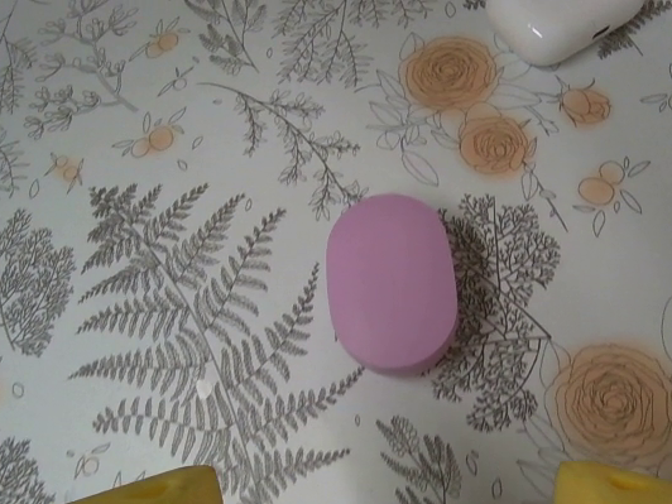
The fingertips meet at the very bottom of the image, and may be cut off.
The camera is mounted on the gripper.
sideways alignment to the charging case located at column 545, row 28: Right 63 mm.
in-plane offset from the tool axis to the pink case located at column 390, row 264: Right 2 mm / up 15 mm.
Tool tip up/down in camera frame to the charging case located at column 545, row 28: Up.
